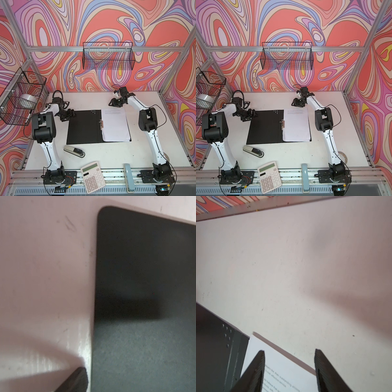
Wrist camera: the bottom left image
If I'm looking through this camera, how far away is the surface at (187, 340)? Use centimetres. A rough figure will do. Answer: Approximately 11 centimetres.
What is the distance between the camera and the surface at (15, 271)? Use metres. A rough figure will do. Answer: Approximately 0.08 metres.
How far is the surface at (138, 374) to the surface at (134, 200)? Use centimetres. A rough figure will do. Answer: Approximately 11 centimetres.
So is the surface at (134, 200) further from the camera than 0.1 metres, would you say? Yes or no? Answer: No.
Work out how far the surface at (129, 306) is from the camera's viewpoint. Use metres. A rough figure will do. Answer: Approximately 0.10 metres.
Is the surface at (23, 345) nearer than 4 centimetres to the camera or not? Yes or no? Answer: No.
